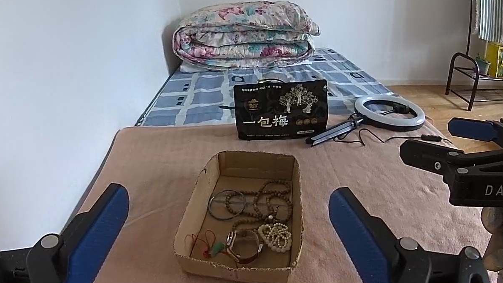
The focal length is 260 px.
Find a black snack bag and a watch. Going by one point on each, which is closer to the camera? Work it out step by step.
Black snack bag: at (281, 111), depth ≈ 63.4 cm
Watch: at (244, 239), depth ≈ 38.1 cm
Depths: 38.1 < 63.4
Closer: watch
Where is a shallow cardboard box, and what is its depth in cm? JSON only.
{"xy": [200, 191], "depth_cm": 44.2}
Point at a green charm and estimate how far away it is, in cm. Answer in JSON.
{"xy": [217, 248], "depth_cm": 36.9}
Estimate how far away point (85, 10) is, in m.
0.535
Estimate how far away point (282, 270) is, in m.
0.274
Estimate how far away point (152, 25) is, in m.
1.056
